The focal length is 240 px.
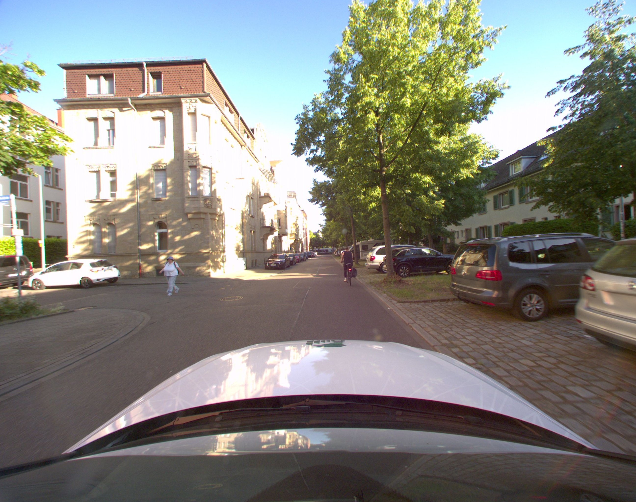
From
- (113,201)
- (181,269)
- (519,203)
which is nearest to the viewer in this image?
(181,269)

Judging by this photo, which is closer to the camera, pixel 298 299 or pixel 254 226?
pixel 298 299

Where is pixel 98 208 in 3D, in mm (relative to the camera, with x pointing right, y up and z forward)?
(-15067, 2701, 16008)

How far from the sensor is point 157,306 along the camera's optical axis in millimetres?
7825

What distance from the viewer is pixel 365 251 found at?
103 feet

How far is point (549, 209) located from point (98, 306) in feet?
54.7

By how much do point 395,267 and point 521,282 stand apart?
775cm

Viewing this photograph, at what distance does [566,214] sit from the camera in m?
8.07

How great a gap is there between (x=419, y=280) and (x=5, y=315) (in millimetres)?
12818

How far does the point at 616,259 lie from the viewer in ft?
9.96

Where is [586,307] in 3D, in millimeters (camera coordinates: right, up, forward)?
(3416, -737, 3084)

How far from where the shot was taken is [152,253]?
16.0 m

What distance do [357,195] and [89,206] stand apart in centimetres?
1783

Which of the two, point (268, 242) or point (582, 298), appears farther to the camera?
point (268, 242)

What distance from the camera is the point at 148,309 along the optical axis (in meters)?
7.30

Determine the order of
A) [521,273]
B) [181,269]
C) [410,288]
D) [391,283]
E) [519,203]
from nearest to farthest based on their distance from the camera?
[521,273] < [410,288] < [391,283] < [181,269] < [519,203]

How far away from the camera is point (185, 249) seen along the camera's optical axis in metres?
16.1

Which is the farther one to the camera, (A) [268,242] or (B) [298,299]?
(A) [268,242]

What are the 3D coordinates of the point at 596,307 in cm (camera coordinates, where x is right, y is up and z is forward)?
(340, -71, 295)

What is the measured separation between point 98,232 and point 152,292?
9754 millimetres

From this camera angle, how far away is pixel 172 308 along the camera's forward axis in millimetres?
7236

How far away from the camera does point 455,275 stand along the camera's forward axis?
574 centimetres

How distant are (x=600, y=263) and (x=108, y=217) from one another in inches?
871
